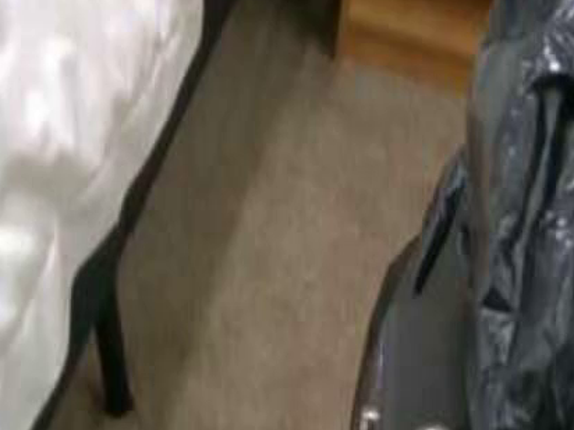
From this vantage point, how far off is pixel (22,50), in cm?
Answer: It's about 30 cm away.
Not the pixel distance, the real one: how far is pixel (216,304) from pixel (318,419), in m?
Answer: Looks like 0.17 m.
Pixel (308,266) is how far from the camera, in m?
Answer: 0.88 m.
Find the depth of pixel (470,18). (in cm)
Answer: I'd estimate 116 cm.
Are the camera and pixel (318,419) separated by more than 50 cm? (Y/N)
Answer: Y
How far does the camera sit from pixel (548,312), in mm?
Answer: The camera is 91 mm from pixel (548,312).
